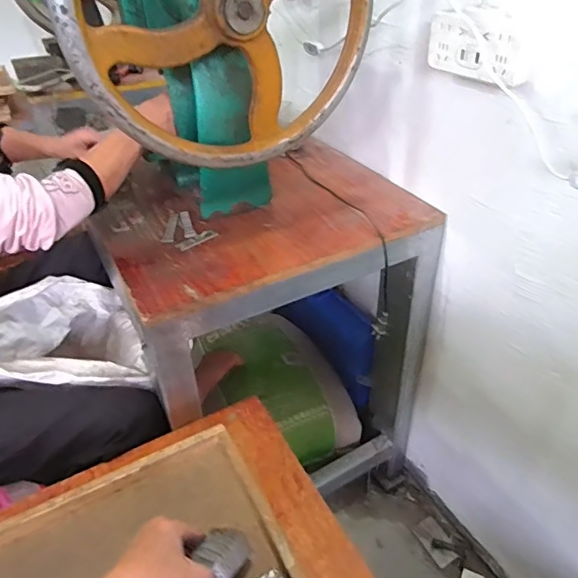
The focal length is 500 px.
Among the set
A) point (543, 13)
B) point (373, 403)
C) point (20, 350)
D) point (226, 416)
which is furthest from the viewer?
point (373, 403)

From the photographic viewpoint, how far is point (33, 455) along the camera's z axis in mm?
744

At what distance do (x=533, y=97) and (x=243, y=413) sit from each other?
606 millimetres

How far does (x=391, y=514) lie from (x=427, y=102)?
0.925 m

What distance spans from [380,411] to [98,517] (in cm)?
70.6

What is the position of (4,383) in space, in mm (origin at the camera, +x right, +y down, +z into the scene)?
(-442, 145, 821)

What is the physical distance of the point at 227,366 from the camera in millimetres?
1140

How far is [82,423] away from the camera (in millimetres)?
755

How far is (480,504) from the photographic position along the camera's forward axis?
106.0 cm

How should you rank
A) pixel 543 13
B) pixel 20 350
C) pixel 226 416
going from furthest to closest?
pixel 20 350 > pixel 226 416 > pixel 543 13

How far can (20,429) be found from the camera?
29.67 inches

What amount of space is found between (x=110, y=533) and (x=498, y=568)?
2.750ft

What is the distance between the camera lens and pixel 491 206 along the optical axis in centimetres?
73.1

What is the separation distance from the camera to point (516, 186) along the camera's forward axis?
0.677m

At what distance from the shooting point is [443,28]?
62.9 cm

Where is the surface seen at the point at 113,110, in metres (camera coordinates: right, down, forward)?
(-0.201, -0.206, 0.580)

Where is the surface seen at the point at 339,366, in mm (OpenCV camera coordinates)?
(125, 187, 1220)

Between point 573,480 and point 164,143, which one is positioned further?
point 573,480

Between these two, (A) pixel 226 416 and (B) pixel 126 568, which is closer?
(B) pixel 126 568

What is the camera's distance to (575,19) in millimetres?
532

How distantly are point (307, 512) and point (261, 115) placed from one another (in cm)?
53.4

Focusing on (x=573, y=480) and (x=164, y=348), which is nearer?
(x=164, y=348)

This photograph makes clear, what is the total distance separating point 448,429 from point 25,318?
2.834 feet
